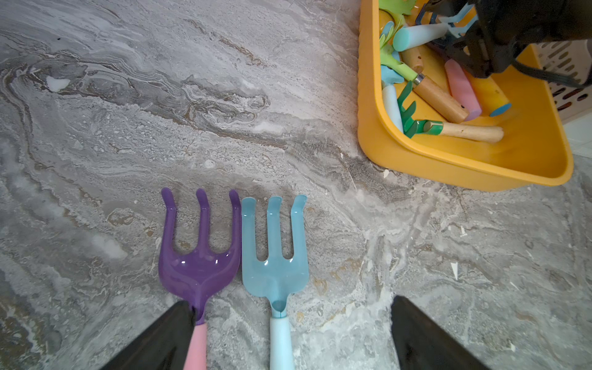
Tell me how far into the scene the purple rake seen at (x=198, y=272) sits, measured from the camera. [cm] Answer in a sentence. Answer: In this image, the depth of the purple rake seen at (x=198, y=272) is roughly 18.1 cm.
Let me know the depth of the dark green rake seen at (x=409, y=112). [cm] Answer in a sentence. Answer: The dark green rake seen at (x=409, y=112) lies at roughly 27.7 cm from the camera.
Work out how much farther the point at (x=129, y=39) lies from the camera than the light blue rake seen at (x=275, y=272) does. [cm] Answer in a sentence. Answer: The front-to-back separation from the light blue rake seen at (x=275, y=272) back to the point at (x=129, y=39) is 5.5 cm.
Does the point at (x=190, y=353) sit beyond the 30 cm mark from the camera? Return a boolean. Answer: false
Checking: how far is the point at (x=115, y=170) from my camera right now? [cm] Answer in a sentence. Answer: From where the picture was taken, the point at (x=115, y=170) is about 20.3 cm away.
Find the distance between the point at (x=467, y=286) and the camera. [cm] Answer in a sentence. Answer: The camera is separated from the point at (x=467, y=286) by 23.8 cm.
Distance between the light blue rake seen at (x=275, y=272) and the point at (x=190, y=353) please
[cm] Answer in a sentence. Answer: The real-world distance between the light blue rake seen at (x=275, y=272) and the point at (x=190, y=353) is approximately 8.5 cm.
